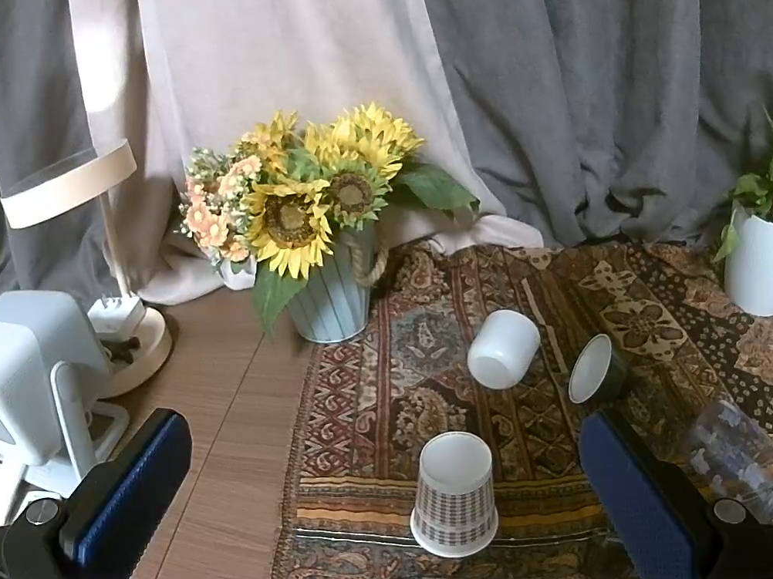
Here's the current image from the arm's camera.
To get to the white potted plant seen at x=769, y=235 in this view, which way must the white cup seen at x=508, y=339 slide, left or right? Right
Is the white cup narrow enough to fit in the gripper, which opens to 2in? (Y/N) N
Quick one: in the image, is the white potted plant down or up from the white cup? Up
